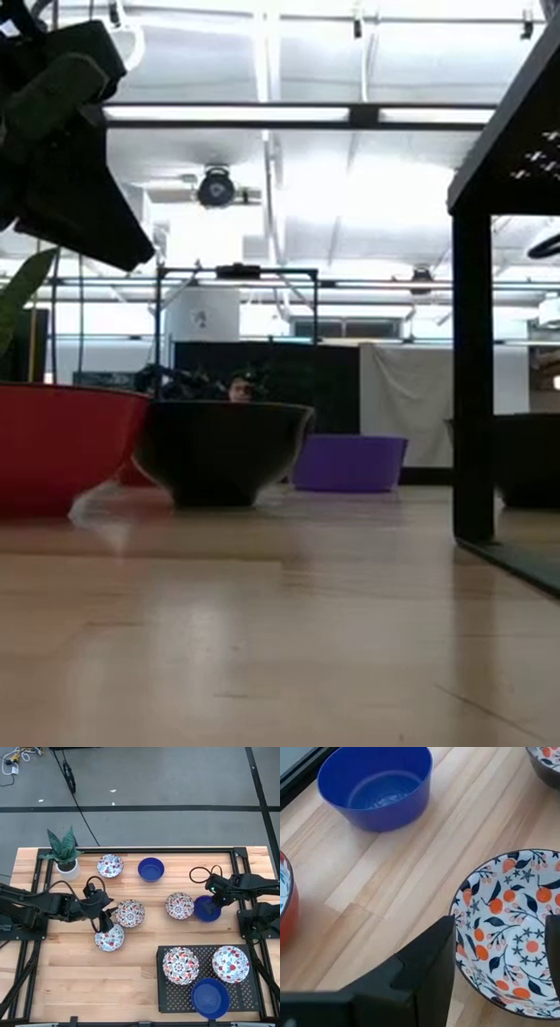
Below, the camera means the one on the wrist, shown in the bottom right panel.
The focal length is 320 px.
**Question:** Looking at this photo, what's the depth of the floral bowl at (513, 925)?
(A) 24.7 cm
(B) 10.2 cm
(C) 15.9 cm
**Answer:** (A)

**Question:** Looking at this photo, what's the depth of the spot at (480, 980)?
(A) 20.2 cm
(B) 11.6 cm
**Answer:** (A)

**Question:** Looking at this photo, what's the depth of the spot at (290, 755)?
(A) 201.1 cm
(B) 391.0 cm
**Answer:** (A)

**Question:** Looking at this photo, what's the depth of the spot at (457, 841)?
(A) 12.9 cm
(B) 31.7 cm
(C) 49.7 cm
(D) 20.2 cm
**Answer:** (B)

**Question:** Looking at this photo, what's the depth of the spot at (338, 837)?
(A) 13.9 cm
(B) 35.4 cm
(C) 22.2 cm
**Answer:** (B)

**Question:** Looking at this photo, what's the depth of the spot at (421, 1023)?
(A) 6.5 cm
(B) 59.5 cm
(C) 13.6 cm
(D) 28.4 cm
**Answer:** (A)

